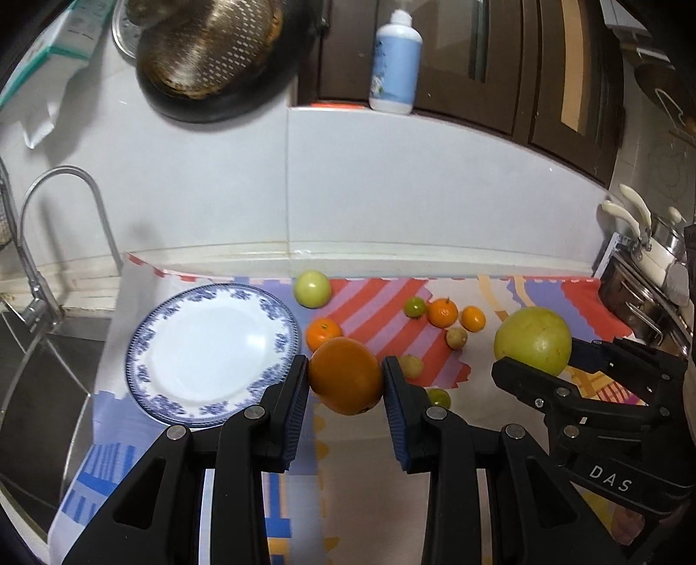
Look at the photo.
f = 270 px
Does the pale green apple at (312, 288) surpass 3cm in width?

yes

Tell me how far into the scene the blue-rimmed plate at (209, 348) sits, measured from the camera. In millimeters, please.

around 277mm

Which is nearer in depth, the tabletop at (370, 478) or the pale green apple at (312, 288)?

the tabletop

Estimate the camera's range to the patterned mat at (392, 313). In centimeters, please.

around 35.1cm

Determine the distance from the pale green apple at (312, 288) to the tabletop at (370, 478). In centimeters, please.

around 22.6cm

